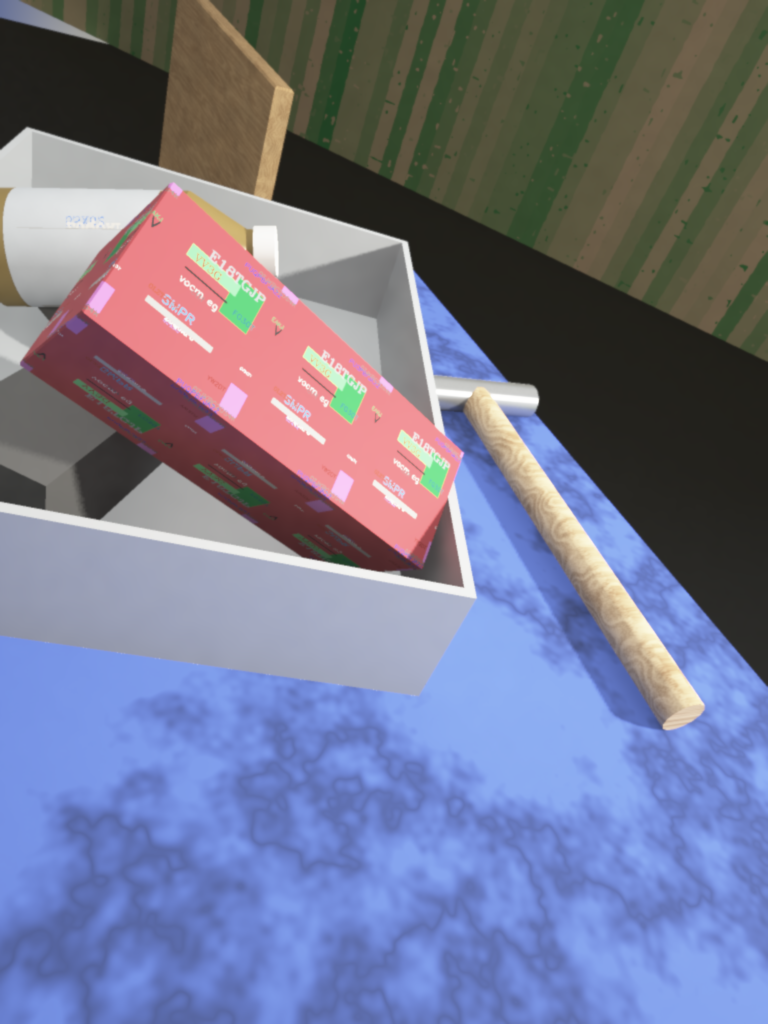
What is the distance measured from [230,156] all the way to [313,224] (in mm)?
1214

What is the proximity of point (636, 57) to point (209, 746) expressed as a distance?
3.753 m

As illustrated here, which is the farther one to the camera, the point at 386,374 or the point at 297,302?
the point at 386,374

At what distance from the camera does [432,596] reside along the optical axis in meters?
0.317

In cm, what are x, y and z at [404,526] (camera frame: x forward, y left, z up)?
(34.5, -1.0, -0.7)

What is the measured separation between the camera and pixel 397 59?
358.3 cm

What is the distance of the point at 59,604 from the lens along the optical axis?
0.308 m

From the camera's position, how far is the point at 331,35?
364.6 centimetres

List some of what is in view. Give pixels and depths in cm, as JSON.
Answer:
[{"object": "hammer", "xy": [572, 544], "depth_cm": 46.3}]

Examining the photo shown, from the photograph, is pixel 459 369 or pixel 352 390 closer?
pixel 352 390

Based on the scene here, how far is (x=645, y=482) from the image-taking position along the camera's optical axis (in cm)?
233.9

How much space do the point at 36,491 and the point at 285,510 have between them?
4.24 inches

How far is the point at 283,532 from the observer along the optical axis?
0.371m

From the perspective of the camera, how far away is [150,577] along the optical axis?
0.300 m

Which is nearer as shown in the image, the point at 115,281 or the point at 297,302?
the point at 115,281

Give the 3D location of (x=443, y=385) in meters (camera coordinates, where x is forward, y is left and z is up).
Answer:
(0.559, -0.045, 0.096)

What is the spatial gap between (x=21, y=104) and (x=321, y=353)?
3.504 metres

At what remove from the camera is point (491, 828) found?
325 mm
